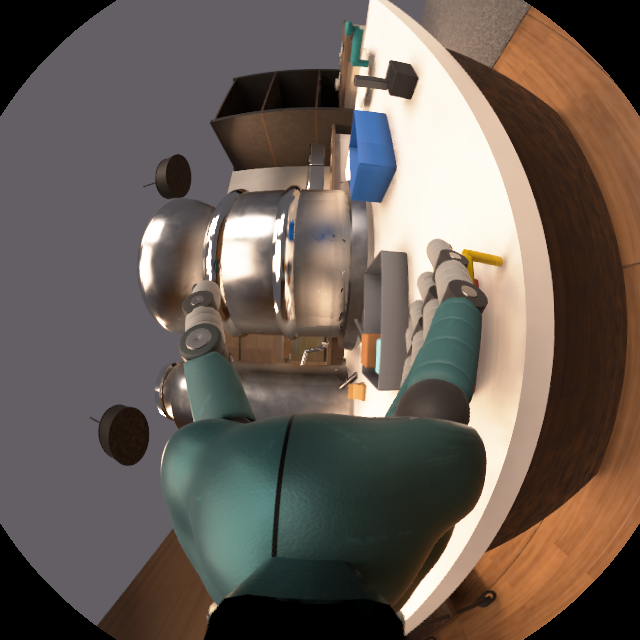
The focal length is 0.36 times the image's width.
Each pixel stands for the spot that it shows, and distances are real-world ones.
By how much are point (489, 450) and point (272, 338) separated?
3673 millimetres

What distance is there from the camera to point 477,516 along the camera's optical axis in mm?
105

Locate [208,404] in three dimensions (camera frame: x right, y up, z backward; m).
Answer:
(-0.040, -0.031, -0.072)

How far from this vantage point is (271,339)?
12.056 feet

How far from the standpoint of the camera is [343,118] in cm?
163.9

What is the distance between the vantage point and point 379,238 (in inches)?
20.48

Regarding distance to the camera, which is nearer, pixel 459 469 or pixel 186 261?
pixel 459 469

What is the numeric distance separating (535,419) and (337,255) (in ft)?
1.93

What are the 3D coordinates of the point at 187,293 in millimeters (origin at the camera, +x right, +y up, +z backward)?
(-472, 94, -716)

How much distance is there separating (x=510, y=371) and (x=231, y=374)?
17.3 centimetres

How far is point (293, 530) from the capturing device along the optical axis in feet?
0.07

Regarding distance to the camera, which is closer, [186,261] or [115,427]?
[186,261]

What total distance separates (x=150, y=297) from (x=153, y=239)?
8.12 inches

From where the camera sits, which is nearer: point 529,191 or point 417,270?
point 529,191

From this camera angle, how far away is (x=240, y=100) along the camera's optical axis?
1.90m

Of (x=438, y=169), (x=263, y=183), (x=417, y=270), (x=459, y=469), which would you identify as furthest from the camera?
(x=263, y=183)

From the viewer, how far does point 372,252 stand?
57.6 cm

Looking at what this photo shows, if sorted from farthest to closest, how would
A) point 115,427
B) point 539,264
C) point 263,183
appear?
point 263,183 → point 115,427 → point 539,264

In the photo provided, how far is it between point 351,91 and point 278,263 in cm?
246.5

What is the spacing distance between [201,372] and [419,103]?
0.41m

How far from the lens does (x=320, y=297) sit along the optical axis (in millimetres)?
667

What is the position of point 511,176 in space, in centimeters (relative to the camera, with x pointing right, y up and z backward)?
(15.3, 11.5, -11.1)

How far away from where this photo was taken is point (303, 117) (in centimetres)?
164.0
